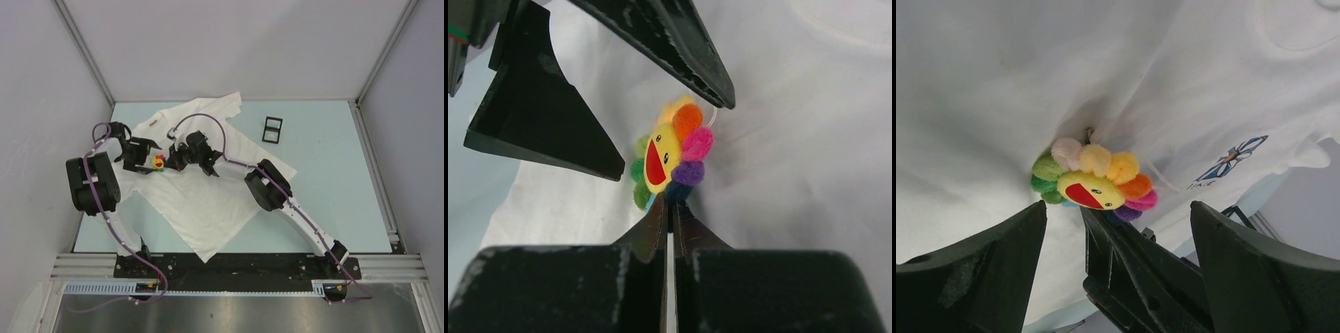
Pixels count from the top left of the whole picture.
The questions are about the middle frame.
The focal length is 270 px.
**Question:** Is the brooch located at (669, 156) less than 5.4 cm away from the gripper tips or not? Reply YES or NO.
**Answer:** YES

